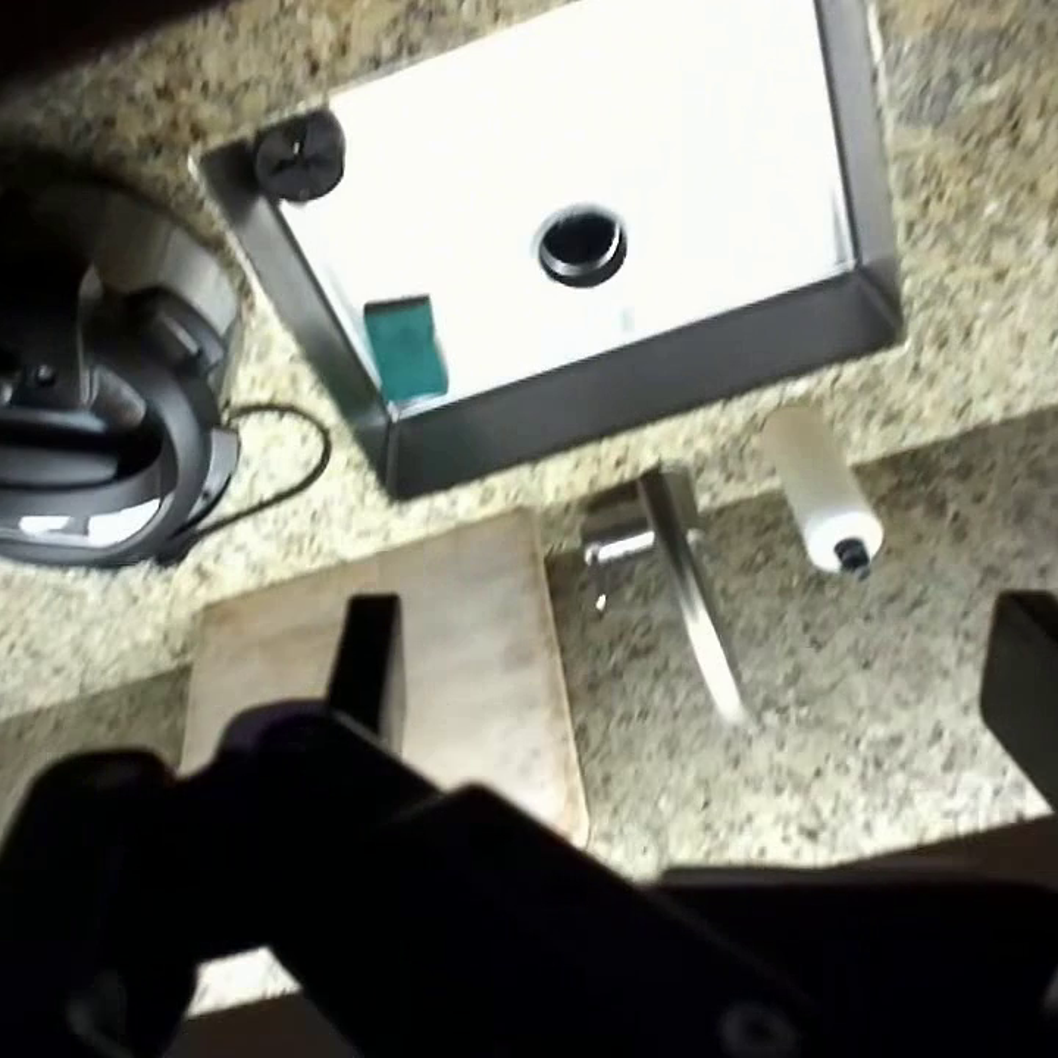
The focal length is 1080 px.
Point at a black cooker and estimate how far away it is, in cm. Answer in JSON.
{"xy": [46, 398], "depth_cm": 68.8}
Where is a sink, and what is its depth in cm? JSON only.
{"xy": [626, 354], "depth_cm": 116.1}
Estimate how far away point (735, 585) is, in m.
1.037
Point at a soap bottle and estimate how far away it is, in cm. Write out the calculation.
Pixel: (825, 492)
Edge pixels: (787, 506), (854, 473)
Size in pixels = sqrt((854 - 787)**2 + (506 - 473)**2) = 75 px
True size ~ 6.7 cm
Distance from the camera = focal length * true size / size in pixels = 1080 * 6.7 / 75 = 96.5 cm
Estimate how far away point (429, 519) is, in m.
1.119
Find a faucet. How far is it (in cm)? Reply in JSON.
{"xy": [692, 603], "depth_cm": 75.8}
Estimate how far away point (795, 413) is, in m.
1.049
